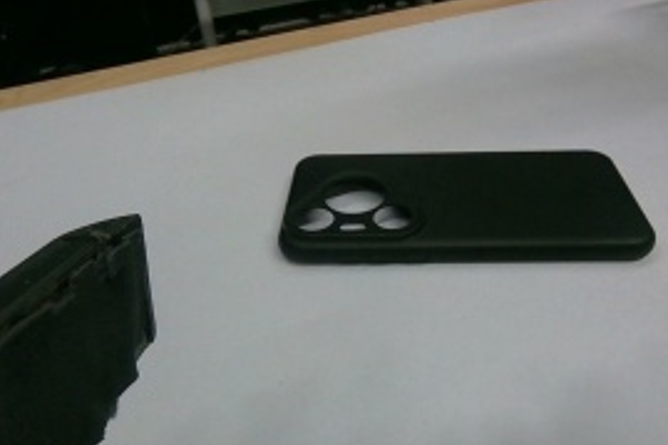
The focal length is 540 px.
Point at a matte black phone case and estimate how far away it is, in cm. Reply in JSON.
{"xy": [480, 207], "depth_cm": 24.8}
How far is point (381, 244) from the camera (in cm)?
23.3
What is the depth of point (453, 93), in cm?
36.3
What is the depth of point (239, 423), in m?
0.180
